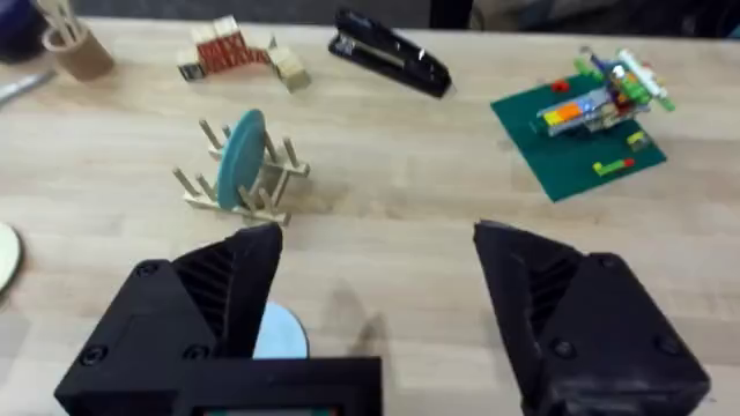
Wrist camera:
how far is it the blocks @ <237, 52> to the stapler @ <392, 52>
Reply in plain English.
The actual distance between the blocks @ <237, 52> and the stapler @ <392, 52> is close to 21.5 centimetres.
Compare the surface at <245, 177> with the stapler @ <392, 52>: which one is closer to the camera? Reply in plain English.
Between the surface at <245, 177> and the stapler @ <392, 52>, the one closer to the camera is the surface at <245, 177>.
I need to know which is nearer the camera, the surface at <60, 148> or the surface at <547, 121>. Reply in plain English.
From the camera's viewpoint, the closer of the surface at <60, 148> and the surface at <547, 121> is the surface at <547, 121>.
